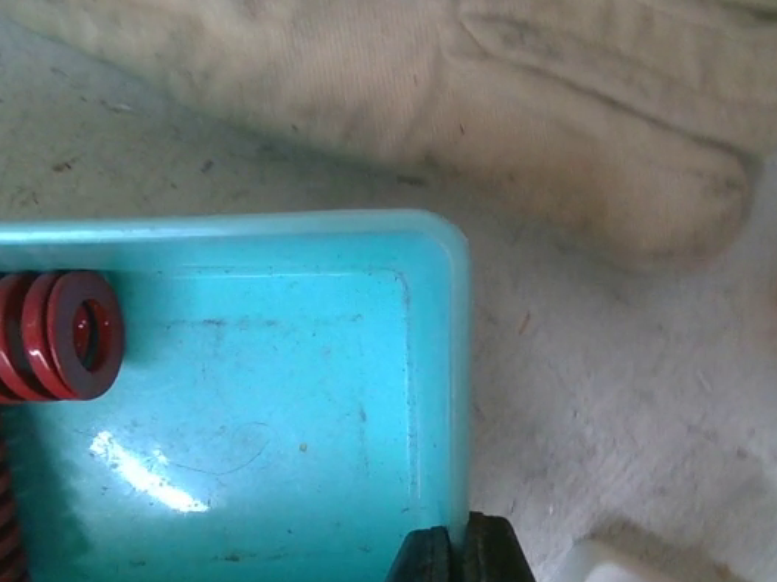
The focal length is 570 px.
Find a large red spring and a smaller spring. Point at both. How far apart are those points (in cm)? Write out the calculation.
Large red spring: pixel (50, 338), depth: about 11.4 cm
Smaller spring: pixel (0, 556), depth: about 13.8 cm
Offset across the image: about 6.0 cm
Depth offset = 13.8 - 11.4 = 2.4 cm
Straight-line distance = sqrt(offset across the image^2 + depth offset^2) = sqrt(6.0^2 + 2.4^2) = 6.5 cm
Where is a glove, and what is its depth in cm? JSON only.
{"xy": [617, 118], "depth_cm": 13.1}
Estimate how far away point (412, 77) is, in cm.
12.0
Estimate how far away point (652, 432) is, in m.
0.16
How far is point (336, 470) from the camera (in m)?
0.15
